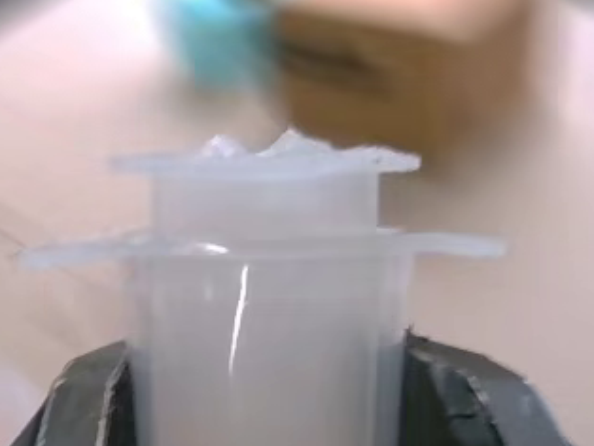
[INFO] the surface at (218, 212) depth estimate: 3.3 inches
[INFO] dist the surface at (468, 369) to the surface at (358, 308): 0.5 inches
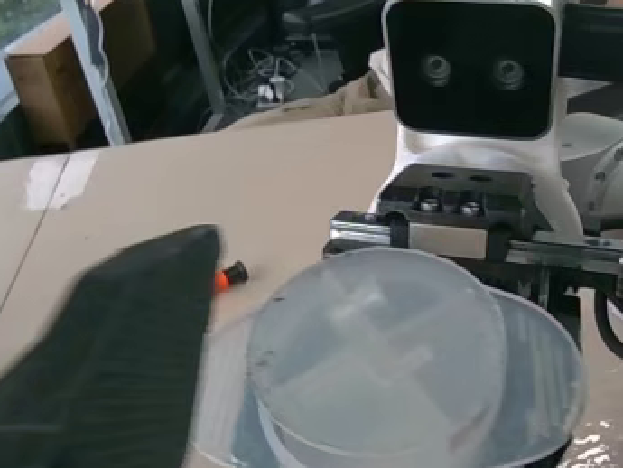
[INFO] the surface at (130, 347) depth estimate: 2.9 inches
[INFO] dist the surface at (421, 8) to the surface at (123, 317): 4.8 inches
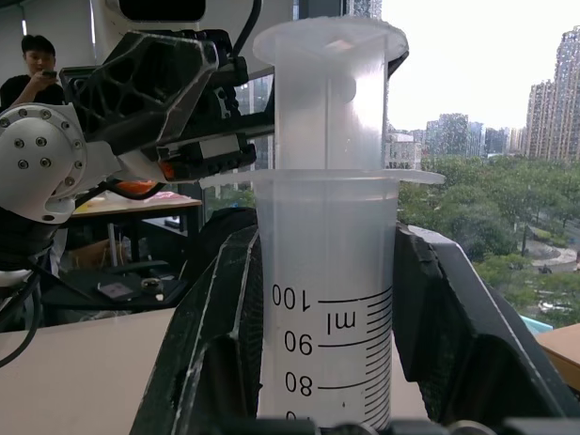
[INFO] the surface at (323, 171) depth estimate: 3.1 inches
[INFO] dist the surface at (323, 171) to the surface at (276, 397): 2.2 inches
